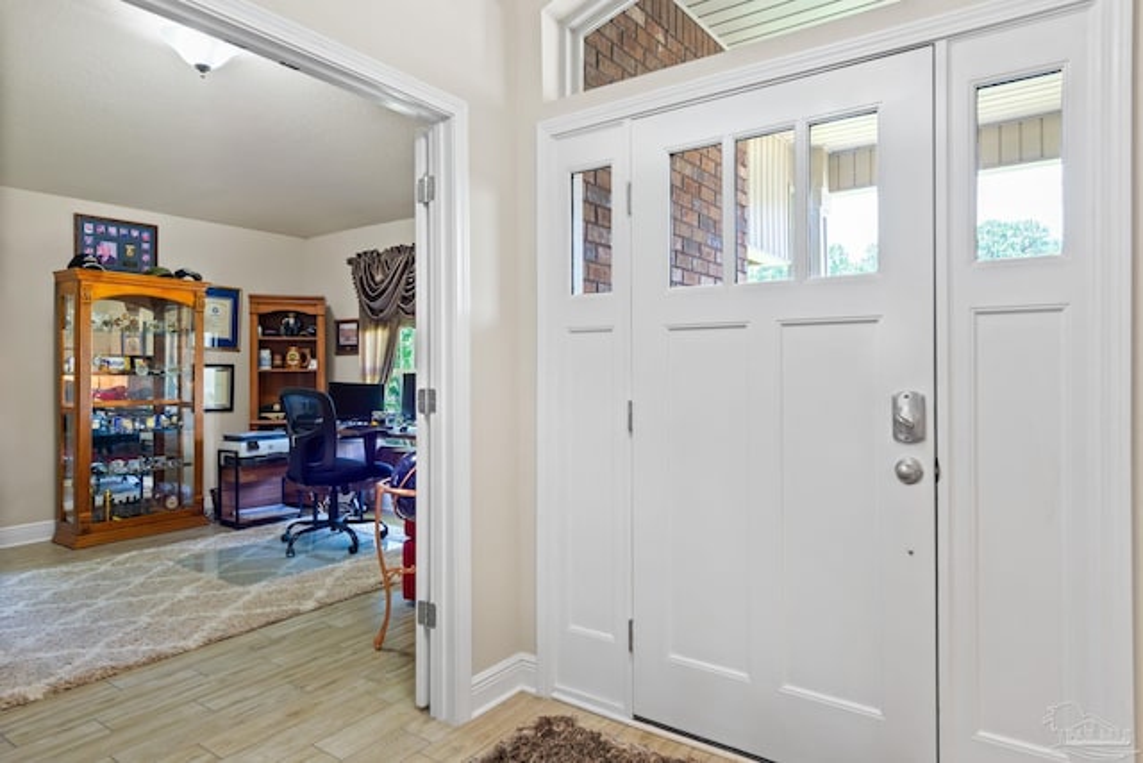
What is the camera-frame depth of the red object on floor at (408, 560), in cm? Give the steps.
Edge pixels: (408, 519), (408, 601)
Physical size parallel to the image plane ≈ 37.8 cm
Apparent size = 601 − 519 = 82 px
Focal length ≈ 640 px
Distance from the camera = focal length × physical size ÷ apparent size = 640 × 37.8 ÷ 82 = 295.0 cm
